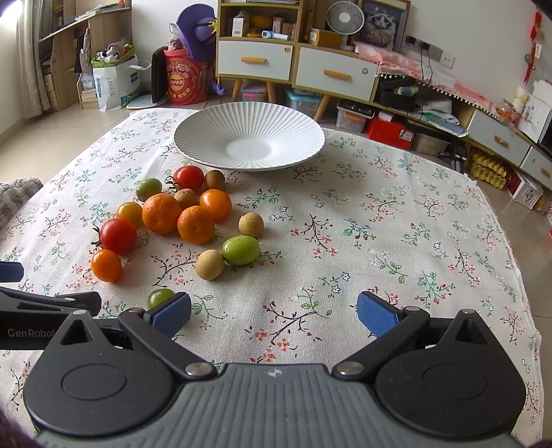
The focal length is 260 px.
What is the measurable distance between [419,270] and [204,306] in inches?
8.95

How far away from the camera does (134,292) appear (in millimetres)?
208

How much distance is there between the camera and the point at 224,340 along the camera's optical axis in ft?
0.622

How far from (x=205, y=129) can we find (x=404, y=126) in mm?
1099

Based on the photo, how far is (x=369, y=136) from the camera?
1.161m

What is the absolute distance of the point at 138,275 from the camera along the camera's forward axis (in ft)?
0.723

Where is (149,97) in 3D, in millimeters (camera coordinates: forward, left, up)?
(1330, 794, 876)

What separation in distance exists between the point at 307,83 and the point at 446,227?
1.023 m

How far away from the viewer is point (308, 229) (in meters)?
0.279

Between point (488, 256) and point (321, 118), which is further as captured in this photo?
point (321, 118)

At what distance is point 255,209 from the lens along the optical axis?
0.950 ft

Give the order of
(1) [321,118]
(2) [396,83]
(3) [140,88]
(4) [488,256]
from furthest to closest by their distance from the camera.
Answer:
(3) [140,88] > (1) [321,118] > (2) [396,83] > (4) [488,256]

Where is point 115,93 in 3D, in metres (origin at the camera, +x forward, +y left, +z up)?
(1.187, 0.976, 0.872)

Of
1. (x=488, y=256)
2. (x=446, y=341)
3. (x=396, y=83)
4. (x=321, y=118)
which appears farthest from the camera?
(x=321, y=118)

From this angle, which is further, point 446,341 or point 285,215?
point 285,215

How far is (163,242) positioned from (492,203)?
58.64 inches

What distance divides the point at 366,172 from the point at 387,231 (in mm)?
124

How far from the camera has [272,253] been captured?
252 millimetres

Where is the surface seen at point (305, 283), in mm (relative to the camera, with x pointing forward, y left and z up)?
(235, -29, -45)

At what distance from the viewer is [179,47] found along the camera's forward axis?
3.502ft

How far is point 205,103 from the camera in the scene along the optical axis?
1268mm

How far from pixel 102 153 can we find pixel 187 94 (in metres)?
1.096

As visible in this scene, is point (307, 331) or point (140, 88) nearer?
point (307, 331)
